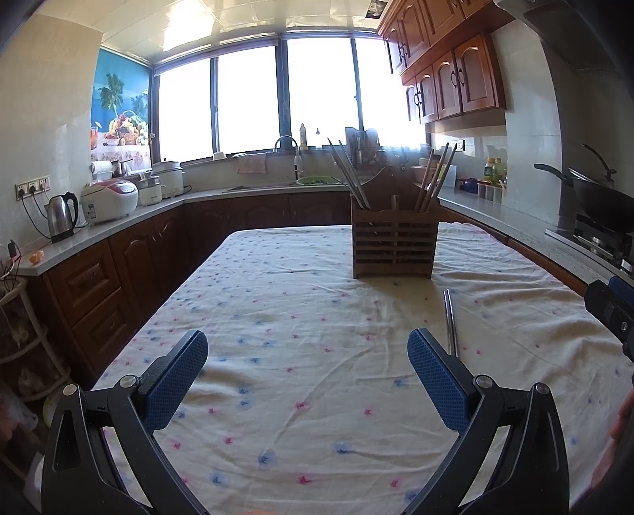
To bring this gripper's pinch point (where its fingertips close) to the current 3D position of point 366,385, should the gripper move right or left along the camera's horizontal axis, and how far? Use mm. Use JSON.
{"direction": "right", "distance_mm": 56}

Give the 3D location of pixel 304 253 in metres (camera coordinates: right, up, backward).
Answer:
(-0.002, 0.014, -0.520)

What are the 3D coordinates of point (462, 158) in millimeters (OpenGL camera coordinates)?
(1154, 749, -1414)

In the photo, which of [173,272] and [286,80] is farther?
[286,80]

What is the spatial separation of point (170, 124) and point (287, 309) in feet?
8.038

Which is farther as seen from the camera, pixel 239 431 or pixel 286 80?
pixel 286 80

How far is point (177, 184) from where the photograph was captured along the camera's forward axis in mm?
1681

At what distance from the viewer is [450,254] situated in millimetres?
471

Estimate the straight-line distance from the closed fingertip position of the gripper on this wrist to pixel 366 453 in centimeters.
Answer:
11.5

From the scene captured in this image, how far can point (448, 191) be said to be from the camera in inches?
47.40

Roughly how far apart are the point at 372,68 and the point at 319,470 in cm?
250.8

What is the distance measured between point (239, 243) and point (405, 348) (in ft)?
1.602

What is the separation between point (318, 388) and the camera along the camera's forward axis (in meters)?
0.199

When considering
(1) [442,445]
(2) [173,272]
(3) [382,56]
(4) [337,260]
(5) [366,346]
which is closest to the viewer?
(1) [442,445]

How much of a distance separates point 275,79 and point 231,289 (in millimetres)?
2150

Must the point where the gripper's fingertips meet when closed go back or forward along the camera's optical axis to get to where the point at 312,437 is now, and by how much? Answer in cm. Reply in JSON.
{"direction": "forward", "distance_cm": 2.1}

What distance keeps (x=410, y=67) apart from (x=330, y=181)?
1.070 metres

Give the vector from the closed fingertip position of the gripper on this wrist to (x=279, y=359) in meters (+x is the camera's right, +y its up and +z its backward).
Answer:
(-0.026, -0.068, -0.106)

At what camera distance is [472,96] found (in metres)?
0.801

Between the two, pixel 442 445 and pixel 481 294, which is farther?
pixel 481 294

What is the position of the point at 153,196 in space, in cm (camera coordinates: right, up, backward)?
(-101.3, 42.7, -136.8)

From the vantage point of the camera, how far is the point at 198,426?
0.155 metres

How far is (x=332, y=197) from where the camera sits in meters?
1.406

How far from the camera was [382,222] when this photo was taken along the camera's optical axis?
0.362 meters

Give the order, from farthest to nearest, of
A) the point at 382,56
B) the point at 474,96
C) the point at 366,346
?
the point at 382,56
the point at 474,96
the point at 366,346

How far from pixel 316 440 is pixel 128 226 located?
118.2cm

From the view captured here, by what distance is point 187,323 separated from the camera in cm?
29.5
